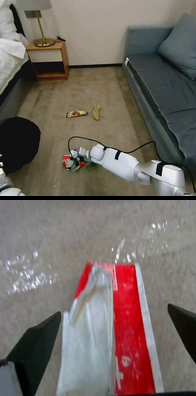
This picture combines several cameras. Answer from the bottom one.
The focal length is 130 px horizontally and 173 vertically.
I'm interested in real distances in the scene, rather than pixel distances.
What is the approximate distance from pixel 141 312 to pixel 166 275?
0.174ft

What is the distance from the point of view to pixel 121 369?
13.3cm

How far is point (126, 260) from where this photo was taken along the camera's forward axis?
172mm

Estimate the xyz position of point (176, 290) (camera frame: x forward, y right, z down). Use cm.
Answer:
(15.9, 9.6, -0.7)

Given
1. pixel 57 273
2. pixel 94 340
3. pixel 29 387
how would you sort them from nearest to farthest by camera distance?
pixel 29 387 → pixel 94 340 → pixel 57 273

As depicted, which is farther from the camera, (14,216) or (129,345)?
(14,216)

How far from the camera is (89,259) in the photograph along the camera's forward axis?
0.17 meters

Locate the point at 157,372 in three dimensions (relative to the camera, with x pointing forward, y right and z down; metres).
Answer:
(0.128, 0.058, 0.054)

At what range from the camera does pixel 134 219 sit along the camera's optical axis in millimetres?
196

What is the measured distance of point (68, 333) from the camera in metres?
0.14

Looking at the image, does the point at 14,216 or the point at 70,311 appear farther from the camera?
the point at 14,216

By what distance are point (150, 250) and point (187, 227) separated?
0.234 feet

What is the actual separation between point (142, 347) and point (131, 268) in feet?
0.24

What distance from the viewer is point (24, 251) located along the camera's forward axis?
0.575 ft

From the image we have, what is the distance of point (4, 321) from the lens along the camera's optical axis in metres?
0.15

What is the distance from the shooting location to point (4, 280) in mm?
162

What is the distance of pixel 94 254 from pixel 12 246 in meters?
0.11

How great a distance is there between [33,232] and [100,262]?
3.85 inches

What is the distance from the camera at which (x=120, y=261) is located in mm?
172

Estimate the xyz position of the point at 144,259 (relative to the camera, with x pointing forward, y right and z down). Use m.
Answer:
(0.173, 0.060, -0.038)

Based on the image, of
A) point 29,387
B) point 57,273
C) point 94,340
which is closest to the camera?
point 29,387

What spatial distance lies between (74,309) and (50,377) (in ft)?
0.18

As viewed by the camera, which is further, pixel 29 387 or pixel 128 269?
pixel 128 269
